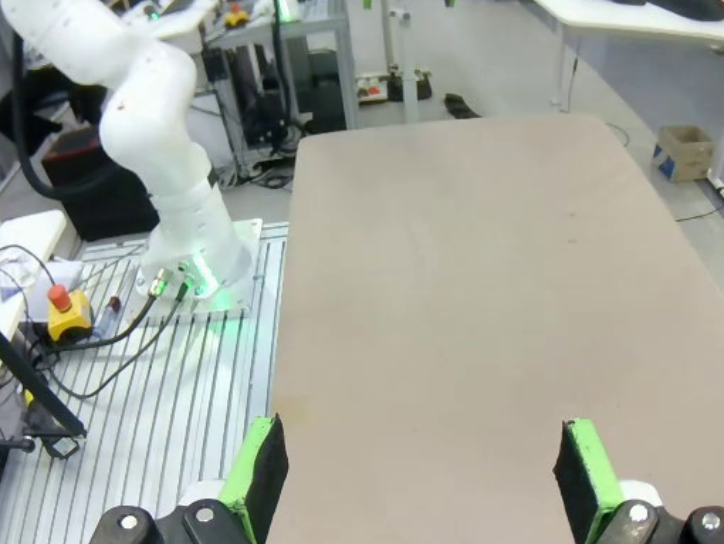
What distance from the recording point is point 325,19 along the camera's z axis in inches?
79.89

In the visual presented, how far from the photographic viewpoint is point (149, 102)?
634 mm

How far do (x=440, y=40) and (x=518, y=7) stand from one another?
3.773 feet

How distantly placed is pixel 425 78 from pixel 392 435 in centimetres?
266.8

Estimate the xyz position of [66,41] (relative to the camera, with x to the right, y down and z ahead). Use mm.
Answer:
(-391, -301, 554)

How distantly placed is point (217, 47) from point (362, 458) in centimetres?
211.6

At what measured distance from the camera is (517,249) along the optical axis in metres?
0.69

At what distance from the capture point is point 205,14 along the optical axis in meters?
2.22

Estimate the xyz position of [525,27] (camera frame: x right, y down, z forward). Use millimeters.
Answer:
(1265, -1922, 3599)

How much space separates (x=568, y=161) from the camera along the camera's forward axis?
83.1 centimetres

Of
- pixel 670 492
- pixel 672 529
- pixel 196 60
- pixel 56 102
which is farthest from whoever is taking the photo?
pixel 56 102

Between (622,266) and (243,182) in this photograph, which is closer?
(622,266)

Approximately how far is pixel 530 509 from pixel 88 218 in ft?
7.70

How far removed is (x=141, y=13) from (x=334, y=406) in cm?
273.4

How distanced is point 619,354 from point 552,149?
445mm

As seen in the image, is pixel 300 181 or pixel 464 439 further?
pixel 300 181

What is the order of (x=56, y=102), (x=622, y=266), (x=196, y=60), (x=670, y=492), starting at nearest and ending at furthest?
(x=670, y=492) → (x=622, y=266) → (x=196, y=60) → (x=56, y=102)

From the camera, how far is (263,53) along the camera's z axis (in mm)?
2525

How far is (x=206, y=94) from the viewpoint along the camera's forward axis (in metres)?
2.36

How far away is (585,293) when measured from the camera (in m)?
0.62

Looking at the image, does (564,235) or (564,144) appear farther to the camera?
(564,144)

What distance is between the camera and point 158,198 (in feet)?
2.56

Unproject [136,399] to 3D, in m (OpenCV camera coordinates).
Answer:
(-0.362, 0.202, 0.758)
